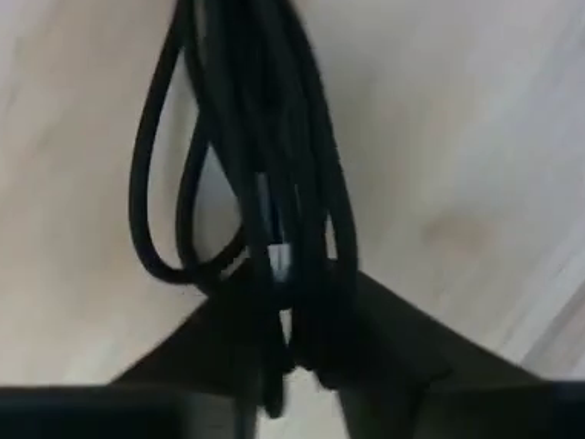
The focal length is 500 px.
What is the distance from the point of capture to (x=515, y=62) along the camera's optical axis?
108 millimetres

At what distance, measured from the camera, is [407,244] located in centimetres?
11.4

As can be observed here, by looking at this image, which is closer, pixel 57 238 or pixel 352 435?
pixel 352 435

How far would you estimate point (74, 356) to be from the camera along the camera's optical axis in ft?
0.38

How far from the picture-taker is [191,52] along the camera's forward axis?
0.10m

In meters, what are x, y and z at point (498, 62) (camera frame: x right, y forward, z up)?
(0.043, 0.108, 0.033)

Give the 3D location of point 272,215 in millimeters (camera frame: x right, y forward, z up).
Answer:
(-4, 93, 1)

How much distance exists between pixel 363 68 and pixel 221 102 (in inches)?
1.32

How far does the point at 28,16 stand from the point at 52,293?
63 millimetres

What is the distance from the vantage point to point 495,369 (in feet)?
0.21

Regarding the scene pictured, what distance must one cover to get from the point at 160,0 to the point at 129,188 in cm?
4.1

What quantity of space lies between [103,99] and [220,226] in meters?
0.04

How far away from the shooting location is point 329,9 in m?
0.10

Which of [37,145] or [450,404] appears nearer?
[450,404]

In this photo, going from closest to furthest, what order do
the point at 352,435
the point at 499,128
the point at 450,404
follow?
the point at 450,404 → the point at 352,435 → the point at 499,128

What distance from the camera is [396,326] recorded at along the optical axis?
76 millimetres

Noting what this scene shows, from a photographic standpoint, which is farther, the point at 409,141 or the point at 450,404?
the point at 409,141

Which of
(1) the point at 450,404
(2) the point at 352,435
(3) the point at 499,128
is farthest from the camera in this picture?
(3) the point at 499,128

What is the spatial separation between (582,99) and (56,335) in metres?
0.13

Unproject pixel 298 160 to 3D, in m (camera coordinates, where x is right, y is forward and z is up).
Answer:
(0.001, 0.090, 0.011)

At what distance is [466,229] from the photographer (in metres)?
0.11

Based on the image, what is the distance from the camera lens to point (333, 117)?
0.11m
